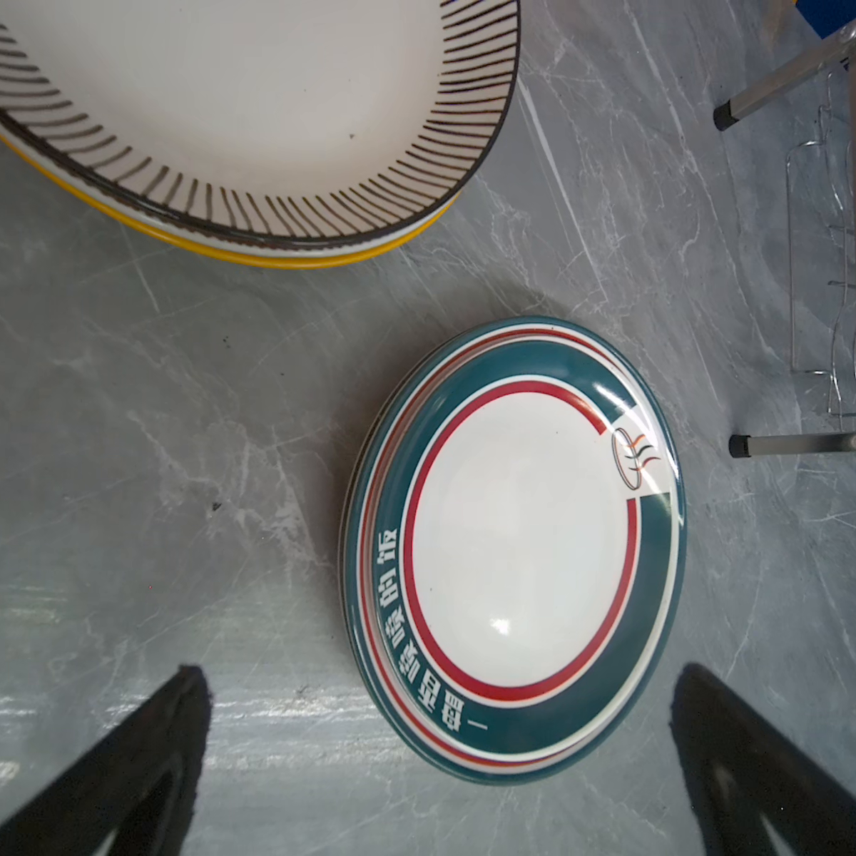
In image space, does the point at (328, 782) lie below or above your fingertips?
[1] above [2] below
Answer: 2
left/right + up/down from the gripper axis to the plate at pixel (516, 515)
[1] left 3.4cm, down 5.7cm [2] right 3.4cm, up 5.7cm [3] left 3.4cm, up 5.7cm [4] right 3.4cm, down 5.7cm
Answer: 4
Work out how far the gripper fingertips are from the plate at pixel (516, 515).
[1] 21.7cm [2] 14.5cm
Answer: 2
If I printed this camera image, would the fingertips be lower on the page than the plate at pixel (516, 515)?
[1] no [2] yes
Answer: 2
